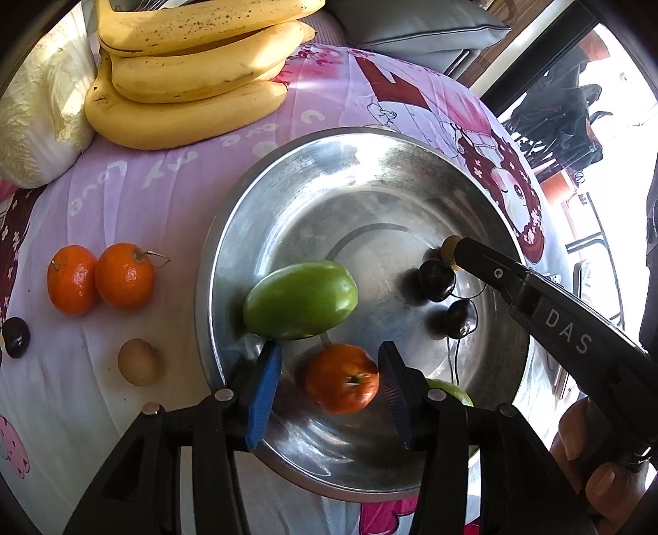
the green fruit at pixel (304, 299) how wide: 33 millimetres
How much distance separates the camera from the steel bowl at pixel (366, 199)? 169 millimetres
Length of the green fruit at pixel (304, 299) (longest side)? 54 millimetres
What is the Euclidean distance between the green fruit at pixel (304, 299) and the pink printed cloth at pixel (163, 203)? 114 millimetres
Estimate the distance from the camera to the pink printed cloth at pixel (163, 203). 130 millimetres
